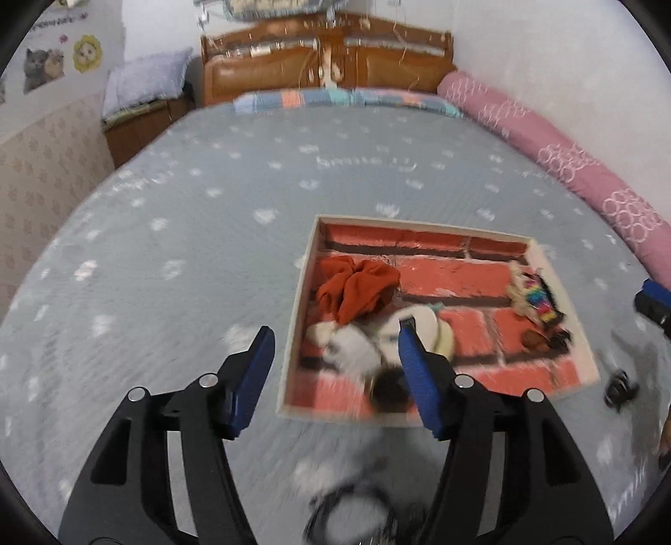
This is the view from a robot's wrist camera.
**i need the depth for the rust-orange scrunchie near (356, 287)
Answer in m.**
0.209 metres

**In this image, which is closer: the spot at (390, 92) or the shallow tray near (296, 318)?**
the shallow tray near (296, 318)

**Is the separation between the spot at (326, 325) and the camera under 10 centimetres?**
nope

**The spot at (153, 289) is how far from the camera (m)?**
0.267 metres

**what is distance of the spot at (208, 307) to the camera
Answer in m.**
0.256 metres

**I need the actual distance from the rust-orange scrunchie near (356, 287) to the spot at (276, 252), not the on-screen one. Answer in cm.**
15.1 centimetres

